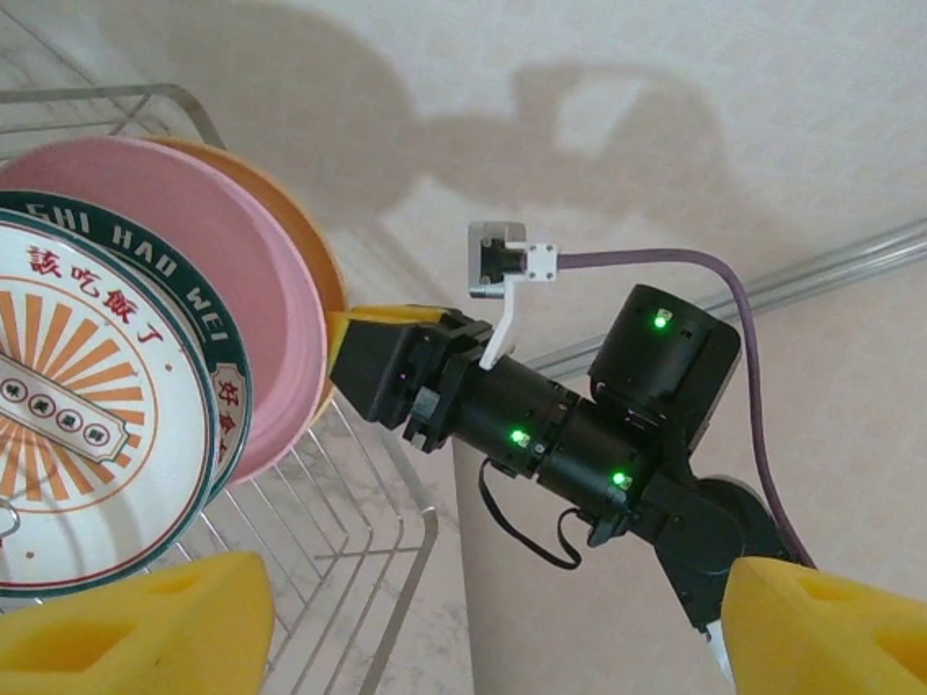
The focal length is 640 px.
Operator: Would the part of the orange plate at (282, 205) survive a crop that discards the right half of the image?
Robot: yes
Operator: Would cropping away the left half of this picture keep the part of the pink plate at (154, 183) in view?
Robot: no
